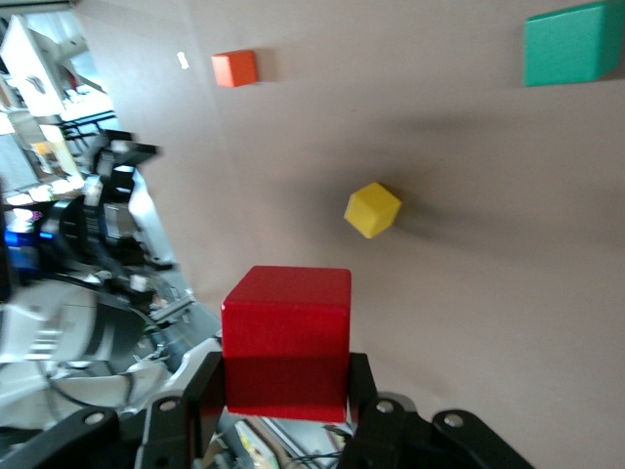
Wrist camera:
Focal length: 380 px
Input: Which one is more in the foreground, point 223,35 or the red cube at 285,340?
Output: the red cube at 285,340
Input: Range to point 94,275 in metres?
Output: around 0.401 m
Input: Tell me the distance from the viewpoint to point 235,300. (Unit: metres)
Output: around 0.149 m
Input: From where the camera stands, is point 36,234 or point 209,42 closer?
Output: point 36,234
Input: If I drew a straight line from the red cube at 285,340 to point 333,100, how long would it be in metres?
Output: around 0.453 m
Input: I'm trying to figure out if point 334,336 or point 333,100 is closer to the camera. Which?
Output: point 334,336
